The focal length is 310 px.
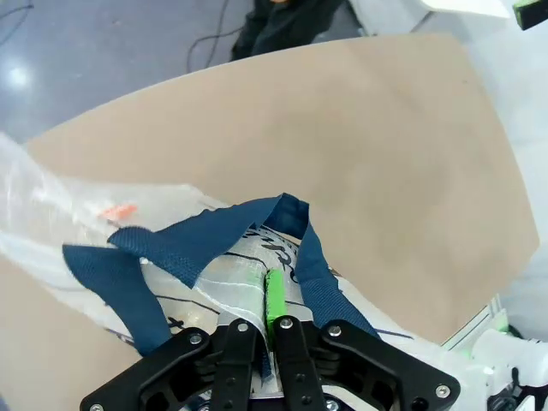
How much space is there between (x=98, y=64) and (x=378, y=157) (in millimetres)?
1501

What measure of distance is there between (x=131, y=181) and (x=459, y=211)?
57.1 centimetres

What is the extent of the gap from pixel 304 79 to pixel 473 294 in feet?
1.689

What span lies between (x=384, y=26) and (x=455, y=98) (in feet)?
4.172

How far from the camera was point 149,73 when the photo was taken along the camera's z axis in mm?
1355

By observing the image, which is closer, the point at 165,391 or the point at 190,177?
the point at 165,391

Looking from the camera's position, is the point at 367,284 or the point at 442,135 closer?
the point at 367,284

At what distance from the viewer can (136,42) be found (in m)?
1.363

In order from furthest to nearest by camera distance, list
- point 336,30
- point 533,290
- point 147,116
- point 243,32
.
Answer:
point 336,30, point 243,32, point 533,290, point 147,116

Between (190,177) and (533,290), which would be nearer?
(190,177)

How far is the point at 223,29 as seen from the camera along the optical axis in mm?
1483

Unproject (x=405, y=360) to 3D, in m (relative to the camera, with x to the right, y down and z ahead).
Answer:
(0.041, 0.047, 0.084)

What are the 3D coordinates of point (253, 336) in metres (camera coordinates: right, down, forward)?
(-0.007, 0.044, 0.101)

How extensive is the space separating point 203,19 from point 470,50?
1350 millimetres

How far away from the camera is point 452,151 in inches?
21.23

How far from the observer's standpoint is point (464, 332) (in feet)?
2.092

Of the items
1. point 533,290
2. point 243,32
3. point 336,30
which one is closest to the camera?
point 533,290

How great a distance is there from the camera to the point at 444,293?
1.608 feet

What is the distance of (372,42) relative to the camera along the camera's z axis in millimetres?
541

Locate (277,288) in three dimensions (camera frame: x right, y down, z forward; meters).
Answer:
(0.002, 0.035, 0.134)

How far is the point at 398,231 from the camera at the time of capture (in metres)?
0.486

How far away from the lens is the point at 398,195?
495mm

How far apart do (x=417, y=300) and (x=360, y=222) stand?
6.83 inches
